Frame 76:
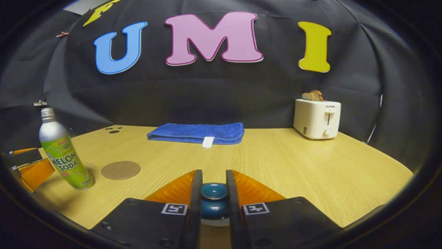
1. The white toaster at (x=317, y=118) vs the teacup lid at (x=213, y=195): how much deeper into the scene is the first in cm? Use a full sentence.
Depth-wise, the white toaster at (x=317, y=118) exceeds the teacup lid at (x=213, y=195) by 27.3 cm.
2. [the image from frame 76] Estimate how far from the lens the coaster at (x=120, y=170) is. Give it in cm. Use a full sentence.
Looking through the camera, the coaster at (x=120, y=170) is about 23.4 cm away.
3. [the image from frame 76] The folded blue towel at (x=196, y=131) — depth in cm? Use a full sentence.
The distance between the lens and the folded blue towel at (x=196, y=131) is 50.5 cm.
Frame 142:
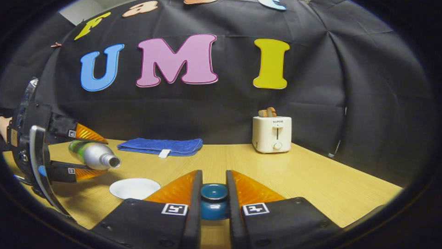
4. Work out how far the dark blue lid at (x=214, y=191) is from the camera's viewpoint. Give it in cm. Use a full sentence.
The depth of the dark blue lid at (x=214, y=191) is 10.6 cm.
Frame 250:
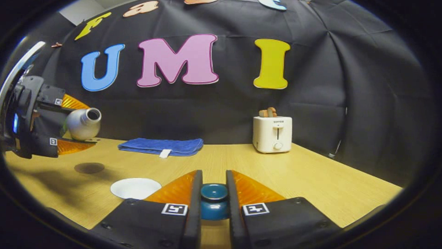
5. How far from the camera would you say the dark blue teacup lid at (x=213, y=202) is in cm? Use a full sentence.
The z-distance from the camera to the dark blue teacup lid at (x=213, y=202) is 9.5 cm.
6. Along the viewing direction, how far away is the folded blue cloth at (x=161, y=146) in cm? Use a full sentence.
In this image, the depth of the folded blue cloth at (x=161, y=146) is roughly 51.7 cm.
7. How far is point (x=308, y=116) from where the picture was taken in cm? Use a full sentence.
Seen from the camera, point (x=308, y=116) lies at a depth of 57.0 cm.
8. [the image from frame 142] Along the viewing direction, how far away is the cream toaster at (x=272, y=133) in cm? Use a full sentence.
The photo places the cream toaster at (x=272, y=133) at a depth of 44.9 cm.
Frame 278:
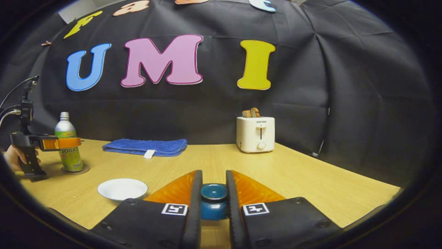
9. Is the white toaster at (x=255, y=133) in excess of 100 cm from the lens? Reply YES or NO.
NO
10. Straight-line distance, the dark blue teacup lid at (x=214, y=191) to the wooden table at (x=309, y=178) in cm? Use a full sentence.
A straight line from the dark blue teacup lid at (x=214, y=191) to the wooden table at (x=309, y=178) would be 27.1 cm long.
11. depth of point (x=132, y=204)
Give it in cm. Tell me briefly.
Looking through the camera, point (x=132, y=204) is about 5.8 cm away.
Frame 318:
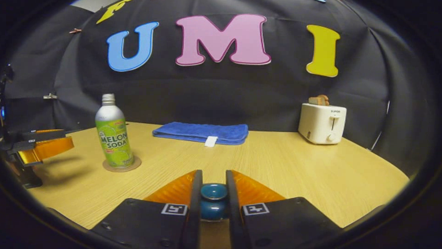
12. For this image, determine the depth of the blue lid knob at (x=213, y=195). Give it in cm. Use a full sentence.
The camera is separated from the blue lid knob at (x=213, y=195) by 10.0 cm.
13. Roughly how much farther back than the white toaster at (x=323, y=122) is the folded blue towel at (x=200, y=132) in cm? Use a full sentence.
Along the optical axis, the folded blue towel at (x=200, y=132) is offset behind the white toaster at (x=323, y=122) by 14.4 cm.
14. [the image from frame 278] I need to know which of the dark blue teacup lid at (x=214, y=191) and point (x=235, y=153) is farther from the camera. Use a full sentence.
Given the dark blue teacup lid at (x=214, y=191) and point (x=235, y=153), the farther one from the lens is point (x=235, y=153).
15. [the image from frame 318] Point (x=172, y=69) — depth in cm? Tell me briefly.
The camera sees point (x=172, y=69) at a depth of 50.7 cm.
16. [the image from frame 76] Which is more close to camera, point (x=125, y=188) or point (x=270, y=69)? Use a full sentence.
Of point (x=125, y=188) and point (x=270, y=69), the lower depth value goes to point (x=125, y=188).
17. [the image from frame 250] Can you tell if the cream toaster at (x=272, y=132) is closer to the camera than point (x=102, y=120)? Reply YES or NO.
YES
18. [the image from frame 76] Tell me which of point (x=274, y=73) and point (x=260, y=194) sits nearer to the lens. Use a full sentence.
Looking at point (x=274, y=73) and point (x=260, y=194), what sits nearer the lens is point (x=260, y=194).
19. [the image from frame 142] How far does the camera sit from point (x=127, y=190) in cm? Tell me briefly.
Point (x=127, y=190) sits 15.6 cm from the camera.
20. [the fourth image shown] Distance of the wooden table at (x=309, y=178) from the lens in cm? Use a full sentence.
The wooden table at (x=309, y=178) has a depth from the camera of 24.8 cm.
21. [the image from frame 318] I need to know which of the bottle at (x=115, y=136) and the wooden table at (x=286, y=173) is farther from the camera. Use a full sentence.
Between the bottle at (x=115, y=136) and the wooden table at (x=286, y=173), the more distant from the lens is the wooden table.
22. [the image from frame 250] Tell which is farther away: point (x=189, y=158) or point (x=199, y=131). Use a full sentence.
Out of point (x=189, y=158) and point (x=199, y=131), the one further from the camera is point (x=199, y=131).
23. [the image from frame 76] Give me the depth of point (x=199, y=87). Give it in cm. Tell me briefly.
The photo places point (x=199, y=87) at a depth of 52.4 cm.
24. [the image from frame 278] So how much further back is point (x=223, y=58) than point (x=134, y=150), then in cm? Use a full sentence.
The depth of point (x=223, y=58) minus the depth of point (x=134, y=150) comes out to 9.7 cm.
